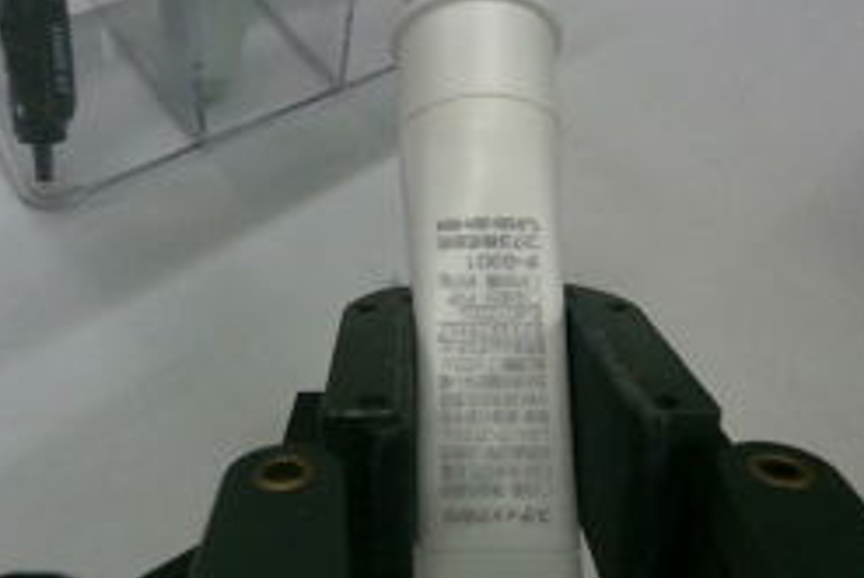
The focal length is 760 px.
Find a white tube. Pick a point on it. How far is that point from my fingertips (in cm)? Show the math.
Where the fingertips would meet: pixel (487, 349), depth ≈ 11.4 cm
White tube: pixel (487, 334), depth ≈ 8.3 cm
Ahead = object depth − fingertip depth = 8.3 − 11.4 = -3.1 cm
Right of the fingertips ≈ -0.3 cm
Down from the fingertips ≈ -0.4 cm
Straight-line distance = √(ahead² + right² + down²) = √((-3.1)² + (-0.3)² + (-0.4)²) = 3.1 cm
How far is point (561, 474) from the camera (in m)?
0.078
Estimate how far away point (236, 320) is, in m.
0.166
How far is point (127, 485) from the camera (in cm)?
14.3
